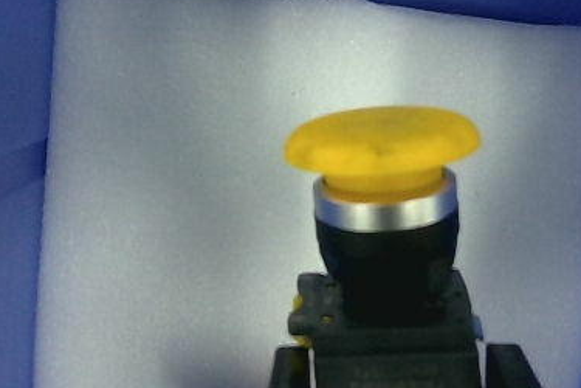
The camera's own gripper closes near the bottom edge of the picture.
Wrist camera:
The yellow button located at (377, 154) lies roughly 56 mm from the fingertips.
